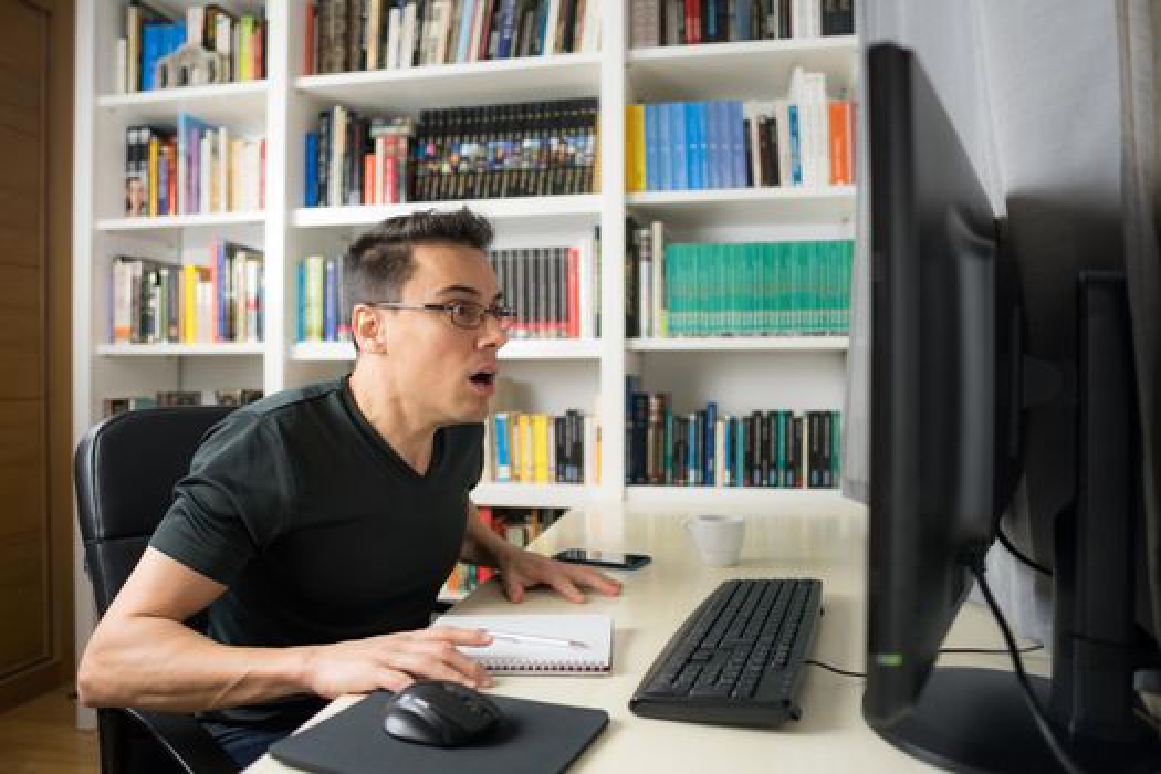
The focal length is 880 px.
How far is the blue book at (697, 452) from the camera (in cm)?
229.5
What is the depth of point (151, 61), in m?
2.701
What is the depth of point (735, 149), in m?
2.275
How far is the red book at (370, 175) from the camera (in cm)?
250.2
